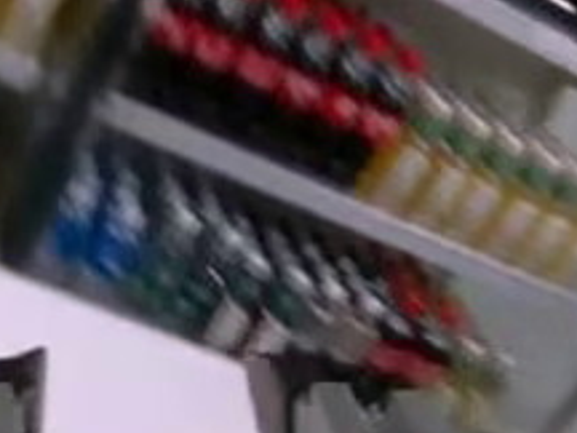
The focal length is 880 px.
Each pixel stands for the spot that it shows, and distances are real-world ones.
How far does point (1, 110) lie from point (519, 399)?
1.061m

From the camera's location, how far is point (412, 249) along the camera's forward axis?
145.3 centimetres

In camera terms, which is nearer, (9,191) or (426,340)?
(9,191)

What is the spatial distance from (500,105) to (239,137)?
641 millimetres

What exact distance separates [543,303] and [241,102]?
63.9cm

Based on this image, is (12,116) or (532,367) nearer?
(12,116)

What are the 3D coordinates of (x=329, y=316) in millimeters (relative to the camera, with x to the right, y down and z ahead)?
(58, 157, 1459)

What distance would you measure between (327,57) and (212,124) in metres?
0.193

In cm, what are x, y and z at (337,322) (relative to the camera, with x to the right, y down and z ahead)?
(7.2, 16.8, 148.8)

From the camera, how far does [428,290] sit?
1641 millimetres

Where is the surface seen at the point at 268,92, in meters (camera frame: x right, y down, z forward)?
(-0.033, -0.183, 1.311)

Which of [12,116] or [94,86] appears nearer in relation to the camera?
[94,86]

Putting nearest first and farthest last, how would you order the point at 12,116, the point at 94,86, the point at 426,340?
the point at 94,86, the point at 12,116, the point at 426,340

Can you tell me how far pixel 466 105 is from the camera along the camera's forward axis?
1533mm

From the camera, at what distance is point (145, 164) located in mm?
1488

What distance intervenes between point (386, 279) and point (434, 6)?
1.637 ft

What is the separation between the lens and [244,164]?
1.299 m

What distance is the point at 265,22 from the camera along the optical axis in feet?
4.177

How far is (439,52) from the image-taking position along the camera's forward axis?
172.8cm

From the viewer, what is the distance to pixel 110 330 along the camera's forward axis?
1.682 ft

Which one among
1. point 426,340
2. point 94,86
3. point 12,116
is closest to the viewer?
point 94,86

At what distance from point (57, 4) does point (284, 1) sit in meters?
0.328

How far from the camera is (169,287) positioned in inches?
53.67
